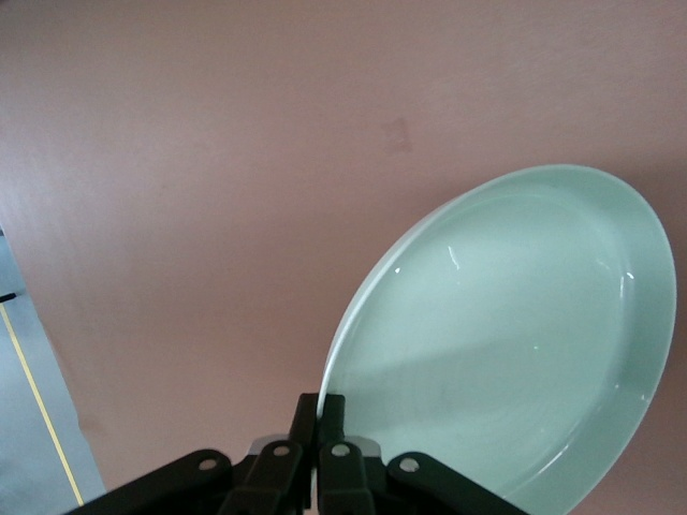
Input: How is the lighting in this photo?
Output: Dim and fairly soft
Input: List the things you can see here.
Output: Gripper, dish, pinkish-brown surface, grey-blue area with yellow line
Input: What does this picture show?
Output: A black robot gripper holds a pale green, shiny dish by its rim in front of a plain pinkish-brown surface.
Input: Say the depth of the spot at pixel (657, 413). In centimetres, please. Roughly is fine.
Output: 33 cm
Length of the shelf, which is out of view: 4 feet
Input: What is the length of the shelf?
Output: The shelf is 4 feet long.
